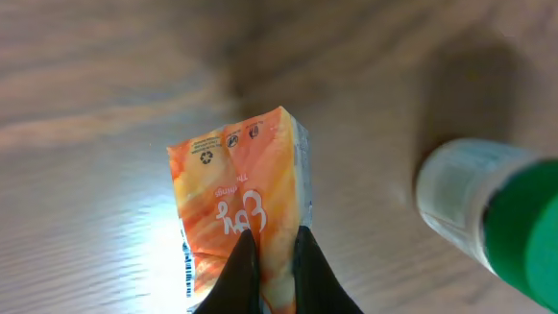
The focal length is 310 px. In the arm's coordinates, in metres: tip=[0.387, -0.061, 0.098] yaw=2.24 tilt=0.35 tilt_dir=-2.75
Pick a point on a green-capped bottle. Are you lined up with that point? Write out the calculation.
Green-capped bottle: pixel (504, 221)
Going straight down, the gripper lands at: (270, 255)
Offset right in the image: about 0.112 m
Offset up in the image: about -0.006 m, ignoring height (the point only appears above the landing spot because of the viewpoint)
Image right, in the arm's axes = (cos(yaw), sin(yaw)) = (cos(2.24), sin(2.24)) = (-0.620, 0.784)
Image up, in the arm's axes = (-sin(yaw), cos(yaw)) = (-0.784, -0.620)
Move = offset right * image right + offset up * image up = 0.112 * (-0.620, 0.784) + (-0.006) * (-0.784, -0.620) = (-0.065, 0.092) m
New position = tip + move = (0.387, -0.061) + (-0.065, 0.092) = (0.322, 0.031) m
Distance to move = sqrt((-0.065)^2 + 0.092^2) = 0.113 m
Lined up (within 0.02 m)? 0.113 >= 0.02, so no
